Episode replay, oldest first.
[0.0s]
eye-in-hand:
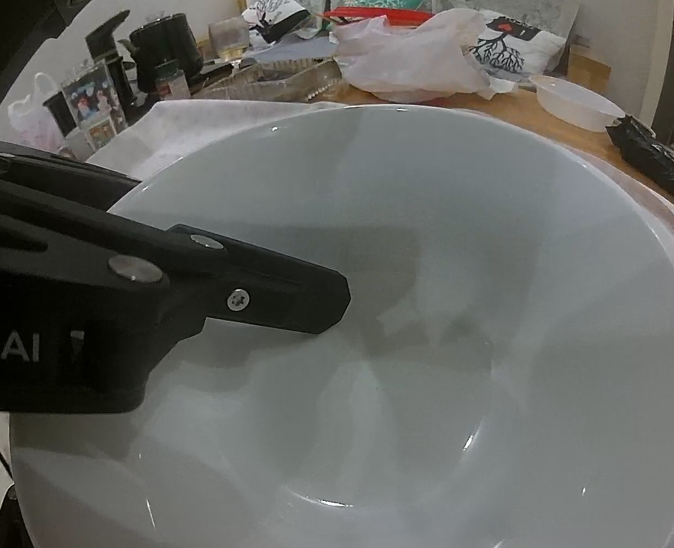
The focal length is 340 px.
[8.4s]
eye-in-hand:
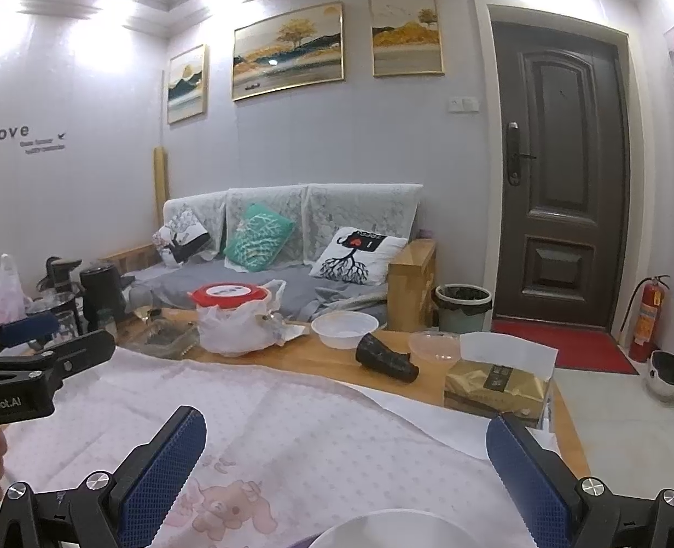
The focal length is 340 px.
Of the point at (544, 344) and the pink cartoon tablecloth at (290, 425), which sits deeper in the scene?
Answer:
the point at (544, 344)
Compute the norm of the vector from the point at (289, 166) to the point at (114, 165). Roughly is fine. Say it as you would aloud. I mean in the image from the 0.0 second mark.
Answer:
thirty-five centimetres
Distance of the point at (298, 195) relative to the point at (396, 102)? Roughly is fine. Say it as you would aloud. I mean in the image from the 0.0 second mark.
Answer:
thirty-two centimetres
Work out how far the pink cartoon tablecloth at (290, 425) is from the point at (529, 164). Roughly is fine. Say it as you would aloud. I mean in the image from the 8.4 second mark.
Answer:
one hundred ninety-six centimetres
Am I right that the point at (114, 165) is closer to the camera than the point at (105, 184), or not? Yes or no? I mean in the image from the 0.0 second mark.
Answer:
no
